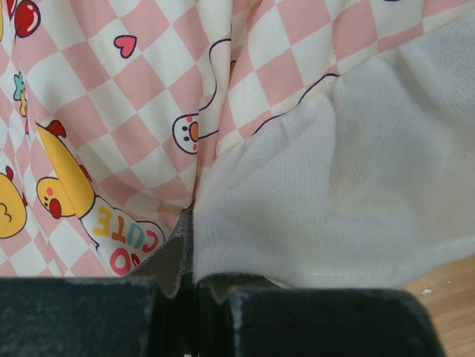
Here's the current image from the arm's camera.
sideways alignment to the checkered cloth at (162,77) ... 1.3 cm left
camera range to the checkered cloth ... 12.4 cm
